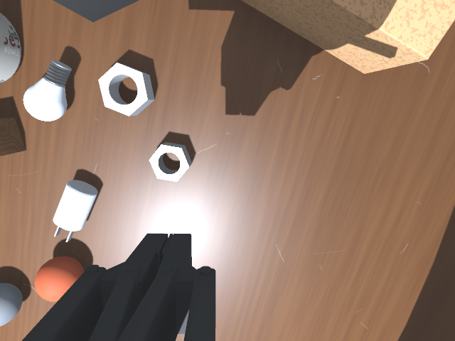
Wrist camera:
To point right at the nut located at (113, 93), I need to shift 6.9 cm to the left and 8.8 cm up.
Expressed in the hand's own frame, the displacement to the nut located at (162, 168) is 3.0 cm to the left, 2.0 cm up and 12.2 cm forward.
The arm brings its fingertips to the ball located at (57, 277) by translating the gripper 12.9 cm to the left, 8.0 cm down and 9.9 cm forward.
